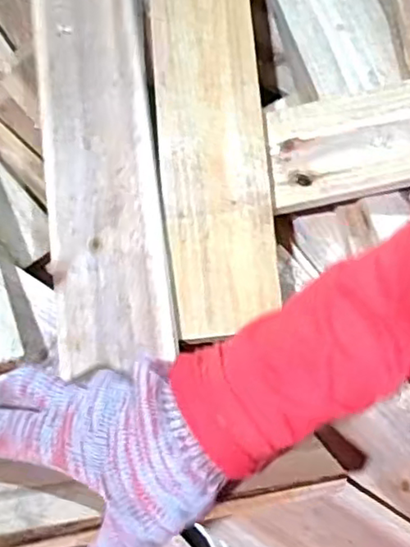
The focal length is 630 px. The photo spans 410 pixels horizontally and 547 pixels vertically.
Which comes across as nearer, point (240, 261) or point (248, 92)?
point (240, 261)

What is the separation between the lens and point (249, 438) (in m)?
0.294

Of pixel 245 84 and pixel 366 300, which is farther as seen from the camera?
pixel 245 84

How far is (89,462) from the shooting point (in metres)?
0.294

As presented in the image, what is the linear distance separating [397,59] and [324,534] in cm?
36.2

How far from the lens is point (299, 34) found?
0.519m

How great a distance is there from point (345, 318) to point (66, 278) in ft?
0.704

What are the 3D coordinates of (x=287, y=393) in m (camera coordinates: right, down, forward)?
(0.039, 0.057, 0.293)

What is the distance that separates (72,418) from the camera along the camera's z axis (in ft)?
0.980

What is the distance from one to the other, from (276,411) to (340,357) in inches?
1.56

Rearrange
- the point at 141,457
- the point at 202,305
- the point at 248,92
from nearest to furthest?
the point at 141,457, the point at 202,305, the point at 248,92

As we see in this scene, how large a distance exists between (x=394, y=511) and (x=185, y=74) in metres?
0.355

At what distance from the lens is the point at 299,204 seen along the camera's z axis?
1.508 ft

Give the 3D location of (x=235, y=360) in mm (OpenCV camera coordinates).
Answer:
(15, 43, 303)

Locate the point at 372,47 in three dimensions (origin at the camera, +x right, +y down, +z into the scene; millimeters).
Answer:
(134, -177, 507)

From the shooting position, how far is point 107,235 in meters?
0.442

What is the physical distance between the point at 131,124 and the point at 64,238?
0.316 ft

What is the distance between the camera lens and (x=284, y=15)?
1.747 feet

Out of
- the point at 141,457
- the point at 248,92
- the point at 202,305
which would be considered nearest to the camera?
the point at 141,457

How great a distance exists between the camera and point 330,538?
41.1 cm

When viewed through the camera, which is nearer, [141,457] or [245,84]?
[141,457]

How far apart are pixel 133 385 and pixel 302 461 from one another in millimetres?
115

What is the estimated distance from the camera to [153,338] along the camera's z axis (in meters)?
0.412
